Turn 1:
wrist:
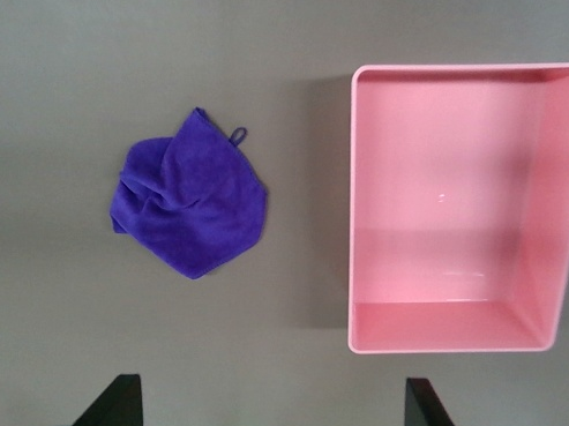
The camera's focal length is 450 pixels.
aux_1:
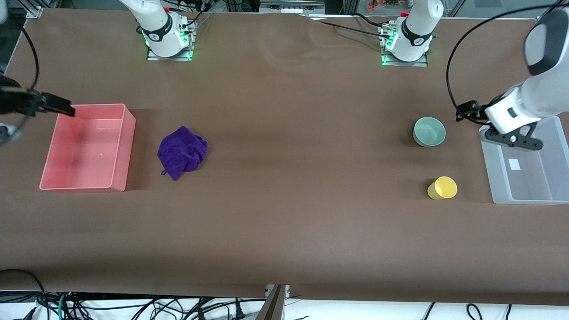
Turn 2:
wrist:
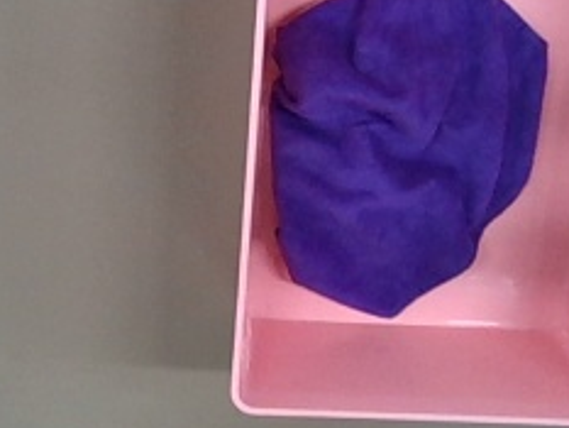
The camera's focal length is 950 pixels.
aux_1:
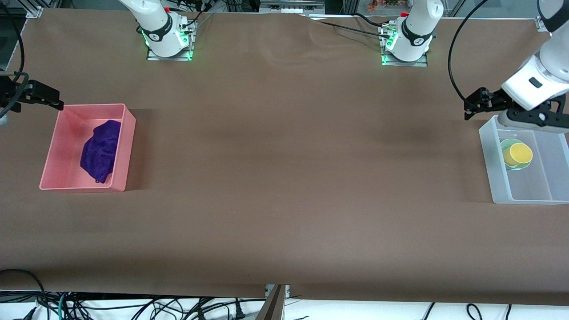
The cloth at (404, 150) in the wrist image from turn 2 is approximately 20.4 cm in width.
